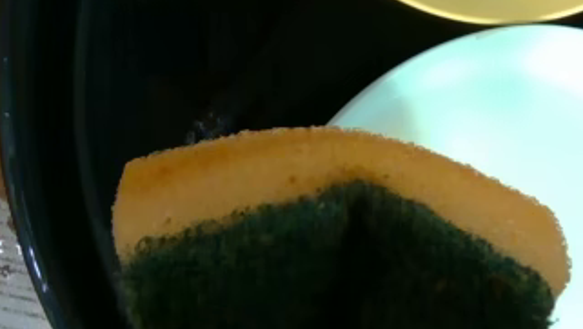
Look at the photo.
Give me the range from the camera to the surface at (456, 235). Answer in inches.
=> 2.5
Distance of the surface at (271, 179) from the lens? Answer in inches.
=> 2.6
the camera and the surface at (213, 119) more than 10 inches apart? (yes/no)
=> no
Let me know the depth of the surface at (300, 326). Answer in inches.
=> 2.6
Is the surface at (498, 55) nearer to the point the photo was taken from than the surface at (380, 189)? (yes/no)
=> no
